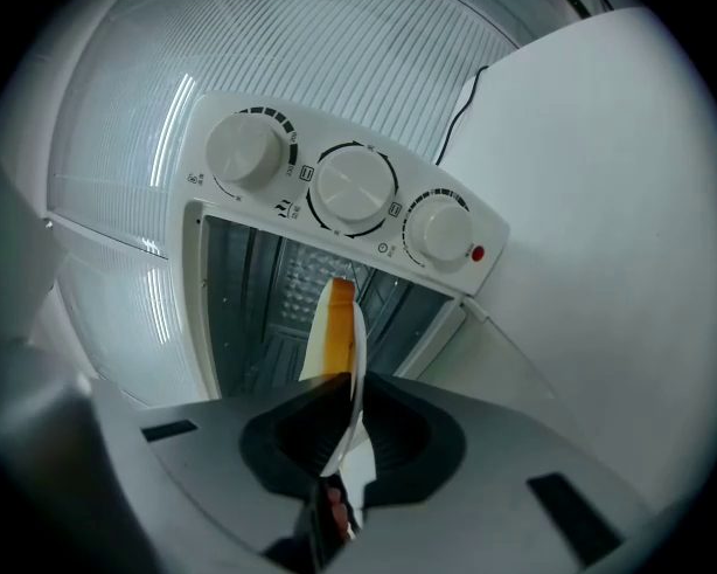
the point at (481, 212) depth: 11.1 centimeters.
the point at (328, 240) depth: 10.5 centimeters.
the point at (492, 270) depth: 14.3 centimeters.
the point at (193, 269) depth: 10.5 centimeters.
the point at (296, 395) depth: 6.8 centimeters.
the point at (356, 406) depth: 9.9 centimeters.
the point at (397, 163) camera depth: 8.9 centimeters.
